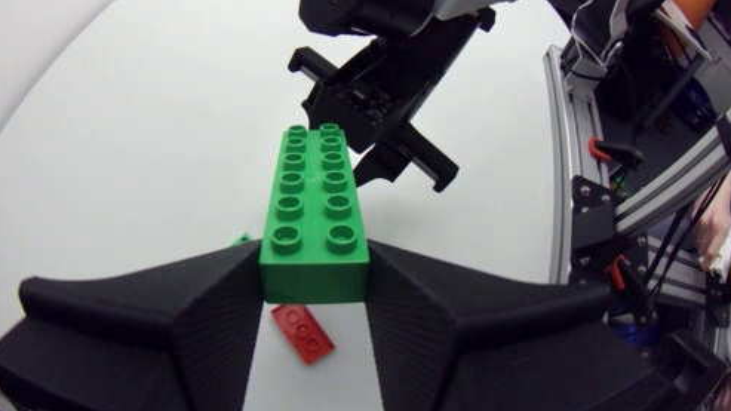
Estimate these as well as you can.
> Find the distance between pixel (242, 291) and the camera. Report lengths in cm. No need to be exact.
8 cm
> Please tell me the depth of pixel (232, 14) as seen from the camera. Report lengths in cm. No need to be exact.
46 cm
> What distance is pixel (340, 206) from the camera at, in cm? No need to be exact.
12 cm
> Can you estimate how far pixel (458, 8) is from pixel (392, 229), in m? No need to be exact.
0.24 m
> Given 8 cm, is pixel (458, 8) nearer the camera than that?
no
